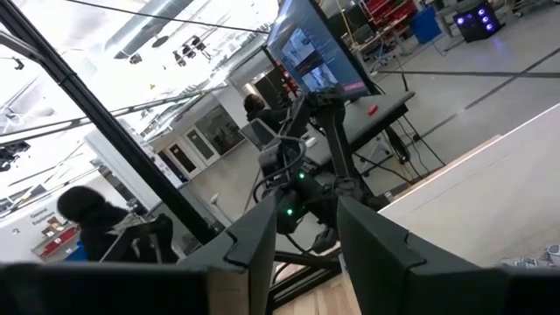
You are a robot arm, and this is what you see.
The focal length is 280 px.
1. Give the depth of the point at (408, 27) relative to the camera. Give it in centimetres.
553.0 centimetres
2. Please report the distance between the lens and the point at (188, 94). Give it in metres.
4.530 metres
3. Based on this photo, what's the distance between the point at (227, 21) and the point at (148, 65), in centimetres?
130.5 centimetres
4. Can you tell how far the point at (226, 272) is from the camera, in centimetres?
4.7 centimetres
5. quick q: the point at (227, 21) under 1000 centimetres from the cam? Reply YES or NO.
YES
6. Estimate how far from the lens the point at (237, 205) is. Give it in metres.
4.967 metres
